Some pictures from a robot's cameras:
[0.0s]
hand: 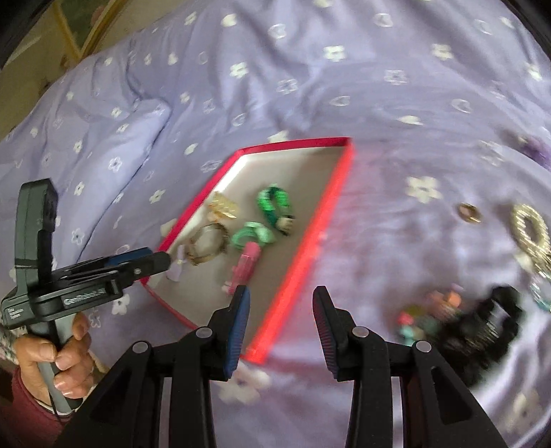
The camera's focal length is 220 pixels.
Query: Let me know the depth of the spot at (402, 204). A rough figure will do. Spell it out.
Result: Two hundred two millimetres
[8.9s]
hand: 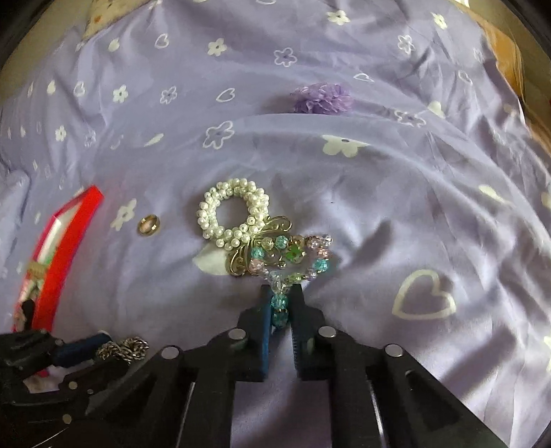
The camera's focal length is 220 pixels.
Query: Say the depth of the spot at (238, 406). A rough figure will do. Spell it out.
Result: Eighty millimetres
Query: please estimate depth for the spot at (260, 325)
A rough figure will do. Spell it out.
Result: Eighty-three millimetres
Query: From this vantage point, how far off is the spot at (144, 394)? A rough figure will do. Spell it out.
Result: Forty-five millimetres
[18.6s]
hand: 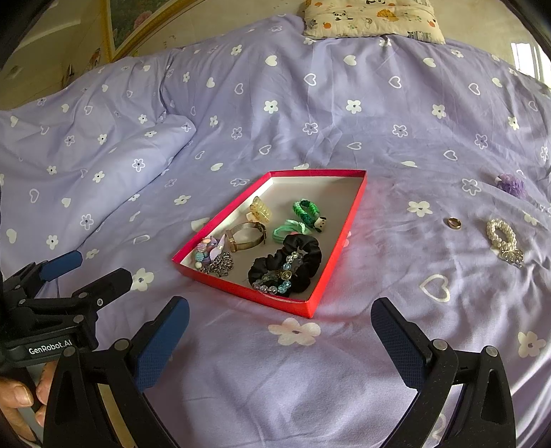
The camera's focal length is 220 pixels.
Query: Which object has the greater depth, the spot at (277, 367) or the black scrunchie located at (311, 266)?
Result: The black scrunchie located at (311, 266)
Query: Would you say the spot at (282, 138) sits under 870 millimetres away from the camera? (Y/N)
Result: Y
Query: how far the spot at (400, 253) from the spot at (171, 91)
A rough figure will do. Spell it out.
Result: Nine hundred fifty-five millimetres
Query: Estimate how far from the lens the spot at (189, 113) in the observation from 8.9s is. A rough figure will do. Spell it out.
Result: Three hundred eighteen millimetres
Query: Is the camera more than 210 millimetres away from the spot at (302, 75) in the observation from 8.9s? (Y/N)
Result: Y
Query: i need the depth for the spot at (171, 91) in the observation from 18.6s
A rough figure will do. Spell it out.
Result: Seven hundred ten millimetres
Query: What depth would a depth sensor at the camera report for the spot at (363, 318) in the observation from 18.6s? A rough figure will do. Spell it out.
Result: One hundred sixty-nine millimetres
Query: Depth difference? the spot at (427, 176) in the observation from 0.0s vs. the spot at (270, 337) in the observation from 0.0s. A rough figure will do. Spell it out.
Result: Fifty-four millimetres
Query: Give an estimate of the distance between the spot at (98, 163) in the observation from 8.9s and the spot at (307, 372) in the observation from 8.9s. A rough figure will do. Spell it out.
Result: Five hundred three millimetres
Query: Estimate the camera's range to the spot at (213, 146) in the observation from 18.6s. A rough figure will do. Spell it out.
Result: Six hundred sixty-seven millimetres
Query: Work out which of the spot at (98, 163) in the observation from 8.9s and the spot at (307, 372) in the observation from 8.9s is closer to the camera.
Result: The spot at (307, 372) in the observation from 8.9s
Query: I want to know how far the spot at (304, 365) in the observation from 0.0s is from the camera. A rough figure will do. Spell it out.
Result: One hundred thirty-eight millimetres
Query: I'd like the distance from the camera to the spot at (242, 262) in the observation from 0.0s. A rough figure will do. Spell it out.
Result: Two hundred fifteen millimetres
